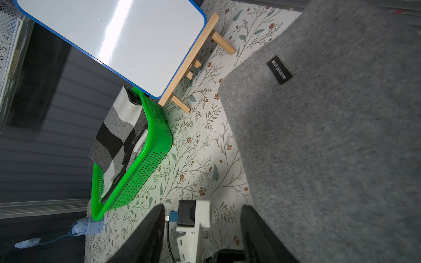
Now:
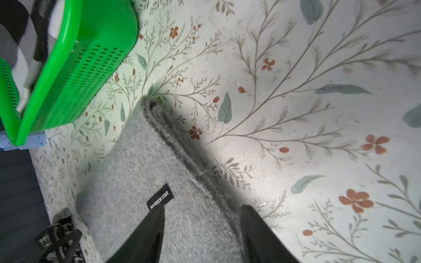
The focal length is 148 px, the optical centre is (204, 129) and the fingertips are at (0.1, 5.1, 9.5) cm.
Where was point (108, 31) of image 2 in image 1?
[159, 145]
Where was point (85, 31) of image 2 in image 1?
[150, 146]
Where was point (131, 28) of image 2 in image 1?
[169, 141]
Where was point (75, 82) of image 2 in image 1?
[138, 174]
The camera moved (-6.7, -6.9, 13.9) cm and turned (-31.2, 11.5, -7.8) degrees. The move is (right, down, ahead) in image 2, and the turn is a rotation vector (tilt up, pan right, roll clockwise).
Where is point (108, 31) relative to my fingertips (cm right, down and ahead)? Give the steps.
Same point in image 1: (159, 145)
Lens distortion: small, but non-square pixels can throw off triangulation
Depth by eye ≈ 18.5 cm
Right of the camera ≈ -12.0 cm
Down from the camera ≈ -11.4 cm
From the fingertips = (right, down, depth) - fingertips = (-12.0, -11.4, 18.5) - (0.1, 5.1, 9.5) = (-12.1, -16.5, 9.0) cm
Between the fingers? no
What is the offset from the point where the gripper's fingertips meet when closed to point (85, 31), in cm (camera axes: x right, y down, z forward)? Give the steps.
Same point in image 1: (150, 146)
Lens distortion: small, but non-square pixels can throw off triangulation
Depth by eye ≈ 16.3 cm
Right of the camera ≈ -13.2 cm
Down from the camera ≈ -10.2 cm
From the fingertips = (right, down, depth) - fingertips = (-13.2, -10.2, 16.3) - (0.1, 5.1, 9.5) = (-13.3, -15.3, 6.8) cm
Between the fingers? no
